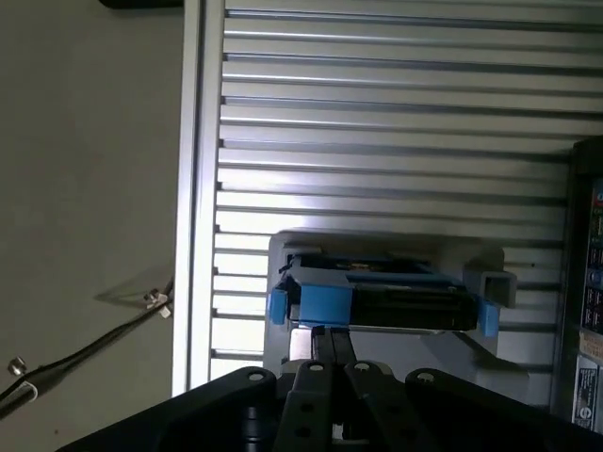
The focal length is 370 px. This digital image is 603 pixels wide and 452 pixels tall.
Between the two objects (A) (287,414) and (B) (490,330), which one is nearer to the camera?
(A) (287,414)

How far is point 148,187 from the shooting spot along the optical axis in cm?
114.0

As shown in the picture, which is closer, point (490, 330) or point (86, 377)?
point (490, 330)

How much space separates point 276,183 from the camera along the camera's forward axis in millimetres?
346

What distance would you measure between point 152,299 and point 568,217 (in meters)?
0.787

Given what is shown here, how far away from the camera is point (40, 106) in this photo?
1.149 meters

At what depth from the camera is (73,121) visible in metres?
1.147

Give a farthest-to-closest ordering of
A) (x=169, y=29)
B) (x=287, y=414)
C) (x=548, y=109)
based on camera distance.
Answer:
(x=169, y=29), (x=548, y=109), (x=287, y=414)

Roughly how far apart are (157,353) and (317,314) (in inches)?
44.55

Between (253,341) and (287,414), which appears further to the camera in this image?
(253,341)

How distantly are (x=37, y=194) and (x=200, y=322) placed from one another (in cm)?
111.1

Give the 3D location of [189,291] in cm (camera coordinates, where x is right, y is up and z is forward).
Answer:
(-10.8, -6.0, 35.0)

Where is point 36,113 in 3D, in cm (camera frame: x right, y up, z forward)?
(-84.2, 36.1, 115.0)

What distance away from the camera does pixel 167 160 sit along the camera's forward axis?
1136mm

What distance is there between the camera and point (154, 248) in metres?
1.142

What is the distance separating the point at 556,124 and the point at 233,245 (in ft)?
1.053

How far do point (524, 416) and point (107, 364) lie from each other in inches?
52.42

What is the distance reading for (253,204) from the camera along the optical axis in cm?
34.7

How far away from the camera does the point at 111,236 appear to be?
1.148 metres

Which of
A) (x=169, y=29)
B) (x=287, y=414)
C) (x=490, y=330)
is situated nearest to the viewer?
(x=287, y=414)

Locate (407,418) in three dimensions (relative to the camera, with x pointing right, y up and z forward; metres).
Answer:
(0.023, -0.042, 0.081)

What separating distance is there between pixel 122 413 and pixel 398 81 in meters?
1.292

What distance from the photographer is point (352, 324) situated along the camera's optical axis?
19.1cm
